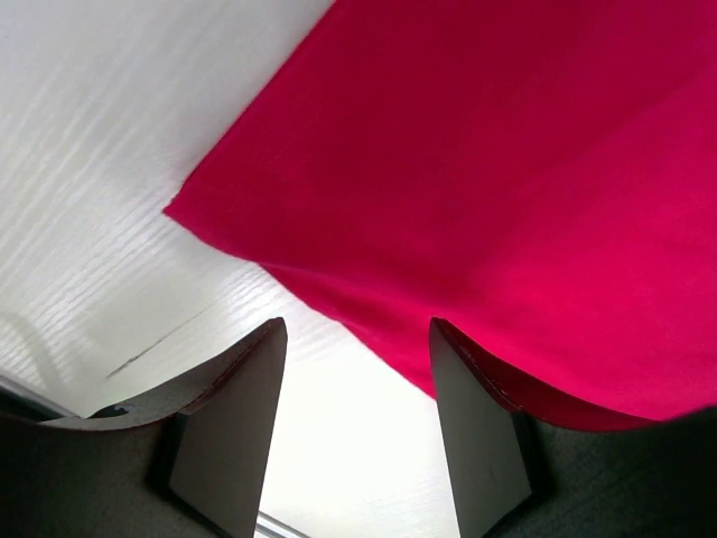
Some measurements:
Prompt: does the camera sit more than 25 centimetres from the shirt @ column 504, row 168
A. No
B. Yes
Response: A

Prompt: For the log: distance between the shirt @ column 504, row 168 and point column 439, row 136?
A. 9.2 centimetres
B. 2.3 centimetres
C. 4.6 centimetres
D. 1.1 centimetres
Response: B

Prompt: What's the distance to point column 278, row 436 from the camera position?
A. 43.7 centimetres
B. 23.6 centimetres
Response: B

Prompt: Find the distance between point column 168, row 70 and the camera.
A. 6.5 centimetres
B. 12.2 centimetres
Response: B

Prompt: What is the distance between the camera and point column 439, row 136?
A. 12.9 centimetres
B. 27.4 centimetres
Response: A

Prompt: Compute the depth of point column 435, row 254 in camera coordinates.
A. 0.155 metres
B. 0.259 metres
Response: A

